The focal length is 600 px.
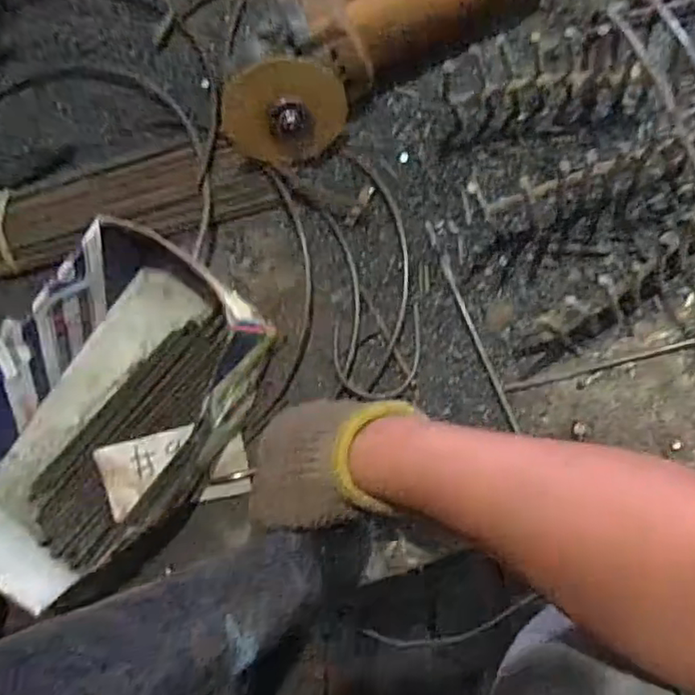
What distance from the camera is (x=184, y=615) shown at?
22.6 centimetres

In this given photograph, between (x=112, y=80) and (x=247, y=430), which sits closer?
(x=247, y=430)

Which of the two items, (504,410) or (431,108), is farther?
(431,108)

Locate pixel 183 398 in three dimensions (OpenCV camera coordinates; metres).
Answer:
(-0.109, 0.034, 0.473)

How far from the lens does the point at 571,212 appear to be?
403mm

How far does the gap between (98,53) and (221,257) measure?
0.20 metres

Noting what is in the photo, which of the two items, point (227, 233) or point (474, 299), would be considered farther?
point (227, 233)

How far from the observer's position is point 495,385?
408 mm

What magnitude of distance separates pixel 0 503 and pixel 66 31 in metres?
0.37

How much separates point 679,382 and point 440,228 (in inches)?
7.94

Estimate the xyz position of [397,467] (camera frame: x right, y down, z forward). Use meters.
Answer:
(0.030, 0.061, 0.318)

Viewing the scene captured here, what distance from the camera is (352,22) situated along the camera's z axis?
405 millimetres

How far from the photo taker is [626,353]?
1.257 ft

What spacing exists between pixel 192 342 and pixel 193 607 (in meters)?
0.27

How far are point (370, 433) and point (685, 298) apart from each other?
235 millimetres

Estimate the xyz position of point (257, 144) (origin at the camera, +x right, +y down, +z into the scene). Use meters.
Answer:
(-0.055, -0.139, 0.424)

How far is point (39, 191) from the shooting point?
533 millimetres

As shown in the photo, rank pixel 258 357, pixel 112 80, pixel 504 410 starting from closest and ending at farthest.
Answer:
1. pixel 504 410
2. pixel 258 357
3. pixel 112 80

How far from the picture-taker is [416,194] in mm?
444

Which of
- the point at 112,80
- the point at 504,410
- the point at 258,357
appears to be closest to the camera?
the point at 504,410

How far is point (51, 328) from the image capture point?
18.41 inches

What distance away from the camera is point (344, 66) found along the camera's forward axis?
0.42 m

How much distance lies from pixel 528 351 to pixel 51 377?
34.7 cm
